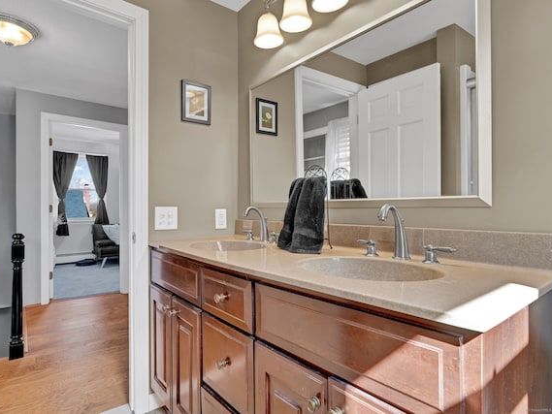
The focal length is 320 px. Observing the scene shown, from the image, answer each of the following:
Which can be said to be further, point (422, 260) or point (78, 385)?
point (78, 385)

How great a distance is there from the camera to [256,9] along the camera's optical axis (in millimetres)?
1933

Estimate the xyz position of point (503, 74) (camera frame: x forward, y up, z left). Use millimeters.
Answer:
(962, 392, -672)

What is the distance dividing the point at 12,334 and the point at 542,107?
3237mm

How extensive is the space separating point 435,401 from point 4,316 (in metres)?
4.77

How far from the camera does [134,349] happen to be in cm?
167

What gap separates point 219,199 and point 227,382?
1.16 m

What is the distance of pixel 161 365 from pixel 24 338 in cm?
185

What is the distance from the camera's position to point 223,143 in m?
2.04

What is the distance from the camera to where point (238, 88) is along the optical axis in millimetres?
2101

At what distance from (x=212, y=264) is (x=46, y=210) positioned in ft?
10.7

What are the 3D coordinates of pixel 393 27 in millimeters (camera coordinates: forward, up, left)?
(1240, 689, -449)

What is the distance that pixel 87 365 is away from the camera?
2.16 m

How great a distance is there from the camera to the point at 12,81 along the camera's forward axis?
10.4 ft

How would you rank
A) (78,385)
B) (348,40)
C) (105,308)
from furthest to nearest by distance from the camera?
(105,308) → (78,385) → (348,40)

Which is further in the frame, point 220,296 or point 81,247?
point 81,247

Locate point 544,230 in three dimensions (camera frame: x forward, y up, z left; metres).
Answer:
(0.89, -0.06, -0.73)

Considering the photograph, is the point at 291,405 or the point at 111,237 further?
the point at 111,237

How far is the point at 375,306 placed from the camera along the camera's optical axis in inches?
25.4

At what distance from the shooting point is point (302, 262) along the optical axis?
1.09 m

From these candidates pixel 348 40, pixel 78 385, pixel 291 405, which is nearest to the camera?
pixel 291 405

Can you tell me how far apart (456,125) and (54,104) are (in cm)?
407

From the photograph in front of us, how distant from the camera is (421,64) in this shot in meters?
1.18
